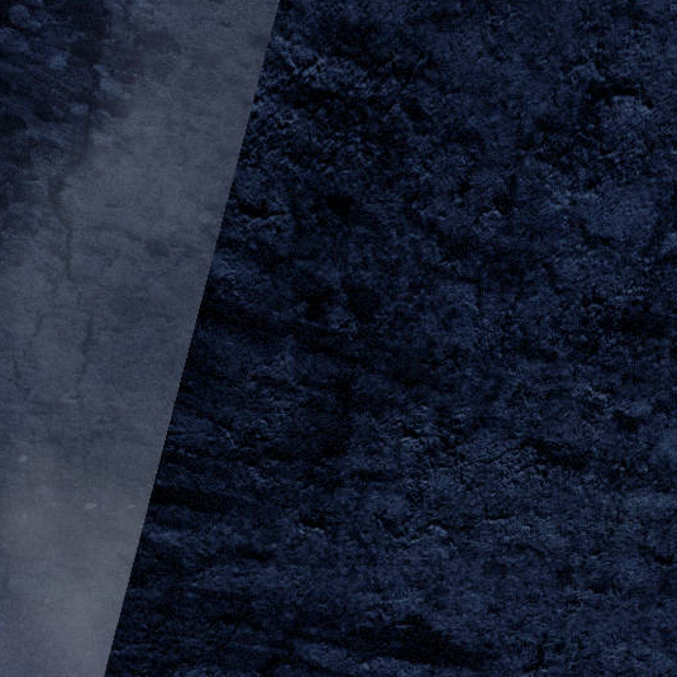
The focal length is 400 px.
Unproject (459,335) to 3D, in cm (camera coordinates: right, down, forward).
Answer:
(37, -1, 121)

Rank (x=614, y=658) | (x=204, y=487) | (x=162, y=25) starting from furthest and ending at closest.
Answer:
(x=162, y=25) → (x=614, y=658) → (x=204, y=487)

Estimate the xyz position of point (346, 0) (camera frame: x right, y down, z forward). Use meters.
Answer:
(0.02, -0.84, 1.01)

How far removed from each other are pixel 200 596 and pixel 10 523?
3954mm

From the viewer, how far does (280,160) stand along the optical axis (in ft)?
3.55

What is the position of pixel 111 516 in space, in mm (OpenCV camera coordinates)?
(-2231, 1762, 4062)

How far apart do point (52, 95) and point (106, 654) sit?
5.11 m

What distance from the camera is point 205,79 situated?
3283mm

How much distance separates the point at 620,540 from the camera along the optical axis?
138 centimetres

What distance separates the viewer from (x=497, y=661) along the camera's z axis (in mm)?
1477

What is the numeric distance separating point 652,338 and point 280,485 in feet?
4.09

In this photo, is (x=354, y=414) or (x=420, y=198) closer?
(x=420, y=198)

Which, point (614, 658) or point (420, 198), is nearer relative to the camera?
point (420, 198)

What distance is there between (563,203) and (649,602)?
1465 mm

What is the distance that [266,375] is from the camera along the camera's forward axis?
3.97 feet

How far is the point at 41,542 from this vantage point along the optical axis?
410 cm

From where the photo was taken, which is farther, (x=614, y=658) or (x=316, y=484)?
(x=614, y=658)

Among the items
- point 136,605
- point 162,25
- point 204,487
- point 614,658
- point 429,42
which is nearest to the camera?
point 429,42

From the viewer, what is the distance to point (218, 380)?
47.6 inches

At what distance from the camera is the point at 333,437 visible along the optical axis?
1261 mm

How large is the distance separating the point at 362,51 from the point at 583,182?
0.70 m

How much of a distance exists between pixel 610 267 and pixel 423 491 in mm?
893

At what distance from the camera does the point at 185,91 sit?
3.30 metres
